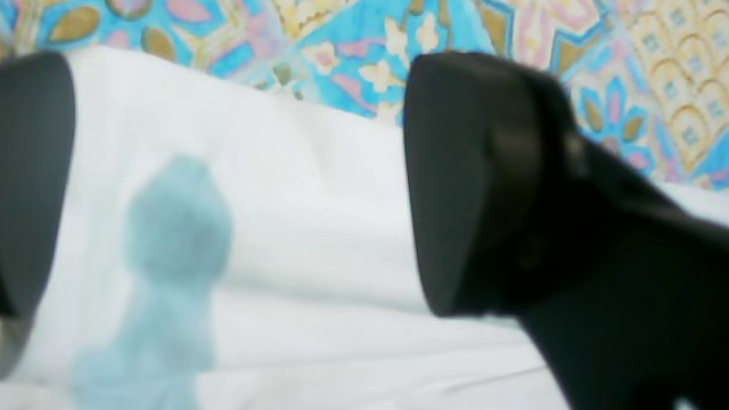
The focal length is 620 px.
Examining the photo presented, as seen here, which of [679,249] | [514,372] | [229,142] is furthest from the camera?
[514,372]

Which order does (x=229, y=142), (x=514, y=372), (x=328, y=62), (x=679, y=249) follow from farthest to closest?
(x=514, y=372) → (x=328, y=62) → (x=229, y=142) → (x=679, y=249)

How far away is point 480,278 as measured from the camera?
0.291ft

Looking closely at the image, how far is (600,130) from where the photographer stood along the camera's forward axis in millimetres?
328

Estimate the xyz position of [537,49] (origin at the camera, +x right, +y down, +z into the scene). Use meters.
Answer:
(0.080, -0.074, 0.303)

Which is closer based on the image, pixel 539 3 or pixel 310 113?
pixel 310 113

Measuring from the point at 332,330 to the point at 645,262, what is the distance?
17.7 cm

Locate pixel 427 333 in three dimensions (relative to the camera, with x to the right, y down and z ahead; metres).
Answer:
(0.023, 0.050, 0.264)

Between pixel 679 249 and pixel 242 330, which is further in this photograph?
pixel 242 330

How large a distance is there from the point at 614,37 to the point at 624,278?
290mm

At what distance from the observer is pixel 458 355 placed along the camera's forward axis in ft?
0.89

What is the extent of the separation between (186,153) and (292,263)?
5.5 centimetres

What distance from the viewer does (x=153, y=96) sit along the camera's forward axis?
7.27 inches

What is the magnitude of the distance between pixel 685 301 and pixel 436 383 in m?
0.21

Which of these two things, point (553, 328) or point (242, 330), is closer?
point (553, 328)

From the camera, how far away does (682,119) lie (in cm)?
36.6

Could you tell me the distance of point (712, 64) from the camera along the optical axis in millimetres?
380

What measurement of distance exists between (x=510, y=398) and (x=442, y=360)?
3.8 centimetres

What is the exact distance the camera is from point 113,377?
0.603 feet

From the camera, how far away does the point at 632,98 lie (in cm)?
34.1

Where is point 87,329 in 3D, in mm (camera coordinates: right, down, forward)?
(-82, 37, 178)

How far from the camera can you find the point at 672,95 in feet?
1.18

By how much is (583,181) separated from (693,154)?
1.087 ft
